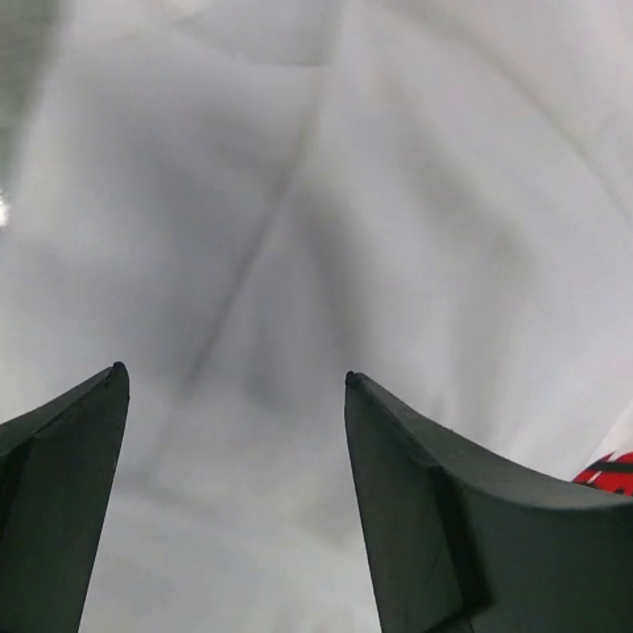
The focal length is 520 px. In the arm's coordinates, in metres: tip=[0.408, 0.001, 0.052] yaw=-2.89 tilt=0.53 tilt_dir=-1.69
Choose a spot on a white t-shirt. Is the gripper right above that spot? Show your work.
White t-shirt: pixel (276, 197)
Going straight down, the gripper lands at: (216, 326)
Error right in the picture: about 0.021 m
Error up in the picture: about 0.046 m
Picture right, in the arm's axes = (cos(yaw), sin(yaw)) = (cos(-2.89), sin(-2.89)) = (-0.969, -0.249)
Picture up, in the arm's axes = (-sin(yaw), cos(yaw)) = (0.249, -0.969)
Move = error right * picture right + error up * picture up = 0.021 * (-0.969, -0.249) + 0.046 * (0.249, -0.969) = (-0.009, -0.050) m
Goal = tip + move = (0.408, 0.001) + (-0.009, -0.050) = (0.399, -0.049) m
Distance to move = sqrt((-0.009)^2 + (-0.050)^2) = 0.051 m
Lined up (within 0.02 m)? 0.051 >= 0.02, so no
